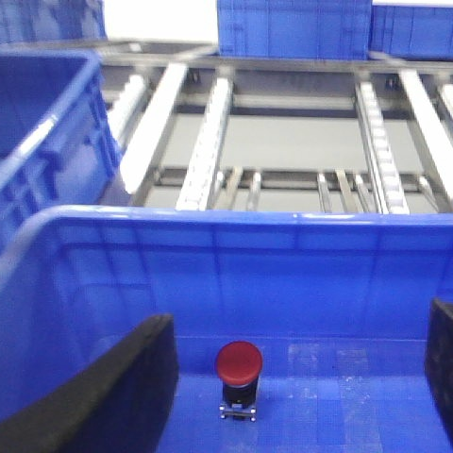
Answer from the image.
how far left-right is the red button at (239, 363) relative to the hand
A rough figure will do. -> Estimate: 5 centimetres left.
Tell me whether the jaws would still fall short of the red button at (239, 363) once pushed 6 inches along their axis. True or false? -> true
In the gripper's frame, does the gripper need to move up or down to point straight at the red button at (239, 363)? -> The gripper should go down.
